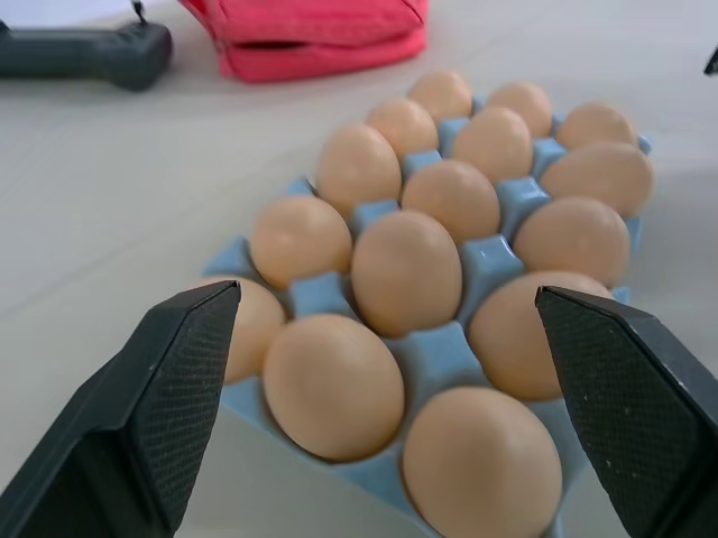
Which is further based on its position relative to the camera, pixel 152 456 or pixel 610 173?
pixel 610 173

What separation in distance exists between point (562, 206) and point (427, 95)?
0.370 feet

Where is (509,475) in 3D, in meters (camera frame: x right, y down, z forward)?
(0.035, 0.048, 0.102)

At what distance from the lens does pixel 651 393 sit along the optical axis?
2.52 inches

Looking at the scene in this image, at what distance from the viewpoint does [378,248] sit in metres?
0.16

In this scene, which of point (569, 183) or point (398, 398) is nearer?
point (398, 398)

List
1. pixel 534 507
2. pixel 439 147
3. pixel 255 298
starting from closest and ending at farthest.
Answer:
pixel 534 507
pixel 255 298
pixel 439 147

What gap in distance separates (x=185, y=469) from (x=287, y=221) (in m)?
0.11

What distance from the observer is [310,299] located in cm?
15.5

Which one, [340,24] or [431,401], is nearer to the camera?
[431,401]

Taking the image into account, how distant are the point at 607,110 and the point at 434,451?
0.21 metres

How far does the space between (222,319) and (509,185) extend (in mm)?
145

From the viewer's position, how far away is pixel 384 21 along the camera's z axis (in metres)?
0.37

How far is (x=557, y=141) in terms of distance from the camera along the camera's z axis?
0.23m

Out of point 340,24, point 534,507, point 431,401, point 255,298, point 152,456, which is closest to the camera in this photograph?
point 152,456

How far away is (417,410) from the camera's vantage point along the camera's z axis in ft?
0.42

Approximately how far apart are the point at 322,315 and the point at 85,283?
146 mm

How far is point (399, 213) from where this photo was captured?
16.1 centimetres

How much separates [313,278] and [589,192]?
0.421 ft

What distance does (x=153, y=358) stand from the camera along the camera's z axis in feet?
0.21

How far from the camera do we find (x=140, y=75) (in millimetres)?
367

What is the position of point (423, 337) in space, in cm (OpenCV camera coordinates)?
(2.0, 2.1, 14.0)

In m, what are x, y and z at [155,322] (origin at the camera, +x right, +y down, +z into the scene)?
(-0.034, 0.008, 0.073)
